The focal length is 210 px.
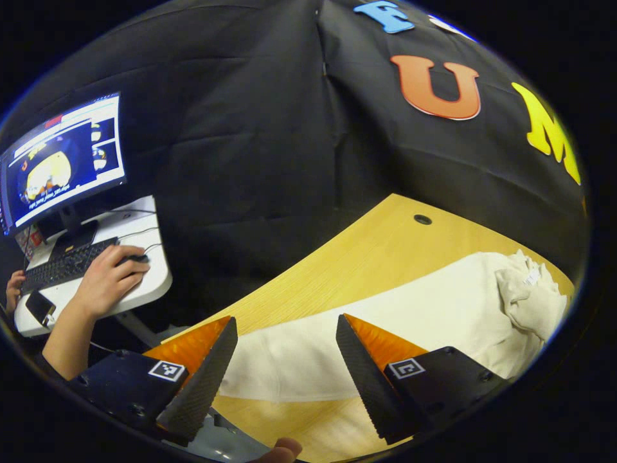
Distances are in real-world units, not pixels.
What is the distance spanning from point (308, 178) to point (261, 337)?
2.088ft

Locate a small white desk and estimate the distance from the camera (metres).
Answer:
(137,289), 0.226 metres

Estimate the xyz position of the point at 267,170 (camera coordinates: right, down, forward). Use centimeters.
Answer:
(-13.7, -23.8, 66.8)

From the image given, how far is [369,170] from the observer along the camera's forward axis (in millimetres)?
696

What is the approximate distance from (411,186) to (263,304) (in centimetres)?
61.4

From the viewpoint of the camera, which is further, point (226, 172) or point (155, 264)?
point (226, 172)

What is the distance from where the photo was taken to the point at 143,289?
0.755ft

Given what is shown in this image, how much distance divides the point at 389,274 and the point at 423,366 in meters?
0.268

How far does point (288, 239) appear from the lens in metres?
0.820

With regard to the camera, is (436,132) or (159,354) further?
(436,132)

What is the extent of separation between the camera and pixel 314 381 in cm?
15.9

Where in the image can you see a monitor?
(60,161)

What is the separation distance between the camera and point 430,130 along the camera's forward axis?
0.480 m

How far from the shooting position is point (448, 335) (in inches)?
7.61

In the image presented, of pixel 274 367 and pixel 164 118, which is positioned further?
pixel 164 118

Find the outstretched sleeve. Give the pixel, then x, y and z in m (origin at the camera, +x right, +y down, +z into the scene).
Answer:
(394, 315), at (0.117, 0.125, 0.237)

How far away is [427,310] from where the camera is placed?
23.7 cm

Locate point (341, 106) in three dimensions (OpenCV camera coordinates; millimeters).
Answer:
(132, -514, 613)

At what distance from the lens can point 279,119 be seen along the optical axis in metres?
0.591

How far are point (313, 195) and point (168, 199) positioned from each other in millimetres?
542
